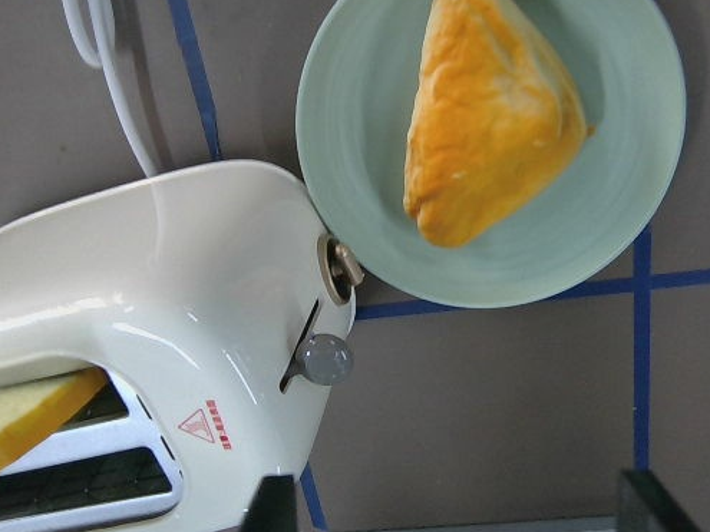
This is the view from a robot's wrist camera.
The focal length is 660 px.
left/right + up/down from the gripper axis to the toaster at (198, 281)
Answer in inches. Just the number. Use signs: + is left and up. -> 3.7, 1.5
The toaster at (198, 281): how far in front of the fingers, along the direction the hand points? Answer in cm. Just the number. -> 10.7
